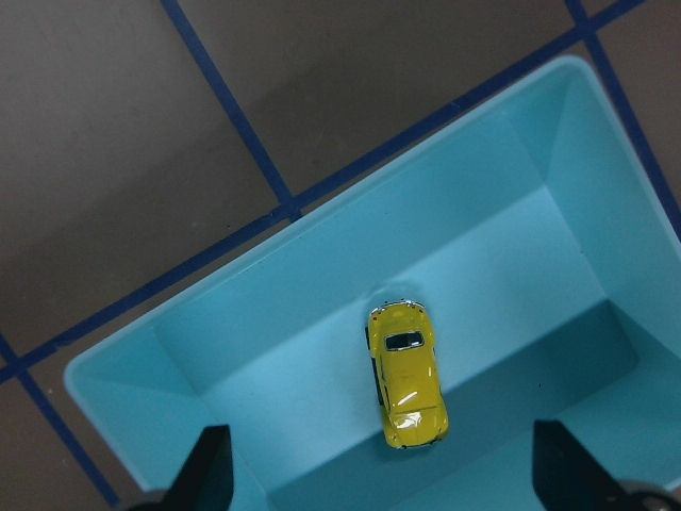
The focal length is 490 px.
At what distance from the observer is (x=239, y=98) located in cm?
34.2

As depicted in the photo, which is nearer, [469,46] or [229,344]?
[469,46]

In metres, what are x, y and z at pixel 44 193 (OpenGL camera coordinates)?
(-0.216, 0.042, -0.350)

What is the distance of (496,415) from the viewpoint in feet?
1.200

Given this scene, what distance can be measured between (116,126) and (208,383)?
196 millimetres

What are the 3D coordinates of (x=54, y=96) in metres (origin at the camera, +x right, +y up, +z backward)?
(-0.204, 0.109, -0.342)

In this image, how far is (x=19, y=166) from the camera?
34.8 cm

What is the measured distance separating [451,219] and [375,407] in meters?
0.149

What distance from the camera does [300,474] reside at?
373 mm

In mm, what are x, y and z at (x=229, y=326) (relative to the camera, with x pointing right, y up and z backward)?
(-86, -54, -358)

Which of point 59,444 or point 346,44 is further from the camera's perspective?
point 59,444

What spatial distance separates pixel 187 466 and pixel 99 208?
0.925ft

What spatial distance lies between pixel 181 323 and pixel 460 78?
0.263 metres

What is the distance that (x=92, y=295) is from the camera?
0.360 m

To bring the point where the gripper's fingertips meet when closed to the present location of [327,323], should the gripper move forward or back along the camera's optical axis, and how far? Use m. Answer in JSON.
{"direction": "forward", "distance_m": 0.199}

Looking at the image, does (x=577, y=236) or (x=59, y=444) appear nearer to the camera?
(x=577, y=236)

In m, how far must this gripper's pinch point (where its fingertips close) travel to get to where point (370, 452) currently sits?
0.230

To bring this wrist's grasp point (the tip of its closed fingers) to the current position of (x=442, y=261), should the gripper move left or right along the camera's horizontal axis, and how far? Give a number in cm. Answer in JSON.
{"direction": "right", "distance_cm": 5.7}

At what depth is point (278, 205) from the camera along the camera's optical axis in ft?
1.152

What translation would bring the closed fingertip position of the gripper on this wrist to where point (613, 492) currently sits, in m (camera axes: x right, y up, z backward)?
(0.049, 0.006, 0.050)

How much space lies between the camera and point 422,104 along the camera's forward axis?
342 millimetres

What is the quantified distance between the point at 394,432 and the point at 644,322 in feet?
0.607

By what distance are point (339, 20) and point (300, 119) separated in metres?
0.071

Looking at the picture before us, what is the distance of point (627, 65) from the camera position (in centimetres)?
33.9

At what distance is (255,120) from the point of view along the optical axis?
0.344 metres
